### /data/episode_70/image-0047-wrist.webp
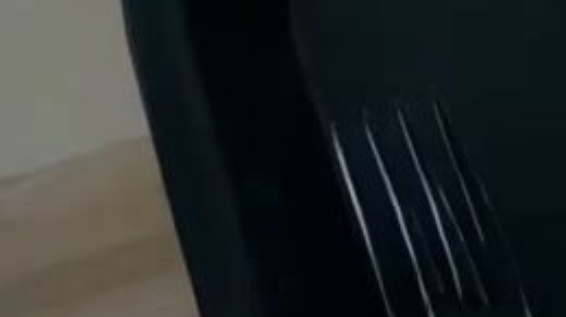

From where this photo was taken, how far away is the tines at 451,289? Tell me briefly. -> 119 mm or so.
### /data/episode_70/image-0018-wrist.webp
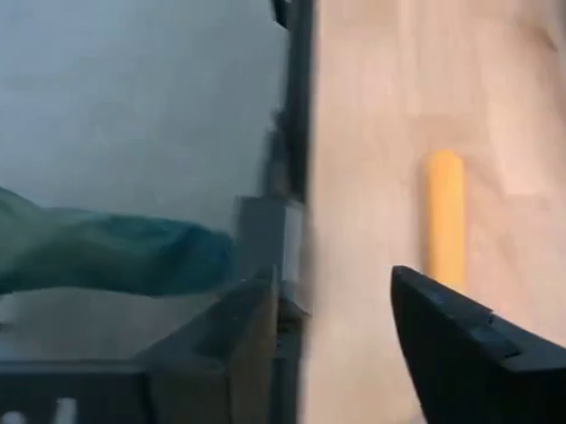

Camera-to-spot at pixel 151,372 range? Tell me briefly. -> It's roughly 36 mm from the lens.
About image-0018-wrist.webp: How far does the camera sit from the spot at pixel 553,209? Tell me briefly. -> Estimated at 187 mm.
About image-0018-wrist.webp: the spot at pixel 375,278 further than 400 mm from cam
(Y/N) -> N
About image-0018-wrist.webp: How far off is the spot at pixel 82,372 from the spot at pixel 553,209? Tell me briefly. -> 218 mm
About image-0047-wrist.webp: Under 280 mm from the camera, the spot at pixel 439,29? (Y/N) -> Y
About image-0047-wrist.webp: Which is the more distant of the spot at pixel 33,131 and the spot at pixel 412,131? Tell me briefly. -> I think the spot at pixel 33,131.
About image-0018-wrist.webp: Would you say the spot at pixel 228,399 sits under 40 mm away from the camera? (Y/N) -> N
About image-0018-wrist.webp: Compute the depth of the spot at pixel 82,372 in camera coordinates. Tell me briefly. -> Somewhere near 35 mm.
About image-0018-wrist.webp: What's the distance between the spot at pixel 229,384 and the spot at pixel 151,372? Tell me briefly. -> Just about 28 mm.
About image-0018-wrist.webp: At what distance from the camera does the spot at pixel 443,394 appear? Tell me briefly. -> Looks like 76 mm.
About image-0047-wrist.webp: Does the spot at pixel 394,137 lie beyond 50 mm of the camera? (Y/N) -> Y
